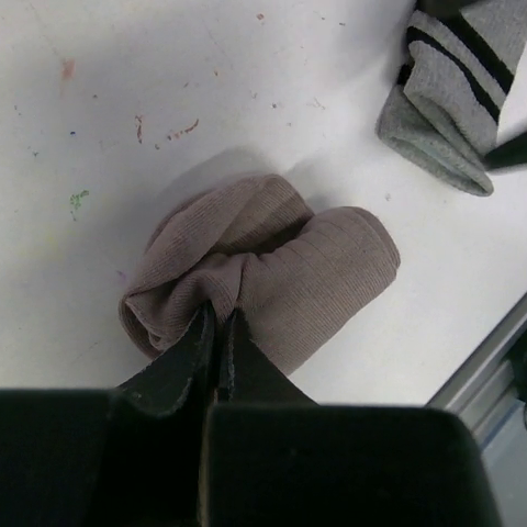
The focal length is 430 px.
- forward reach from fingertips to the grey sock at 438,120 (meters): 0.093
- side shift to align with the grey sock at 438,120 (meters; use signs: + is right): +0.094
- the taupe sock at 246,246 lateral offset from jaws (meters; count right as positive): +0.008
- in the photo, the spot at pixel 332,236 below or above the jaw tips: above
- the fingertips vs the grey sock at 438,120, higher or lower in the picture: lower
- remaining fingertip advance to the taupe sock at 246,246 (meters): 0.029
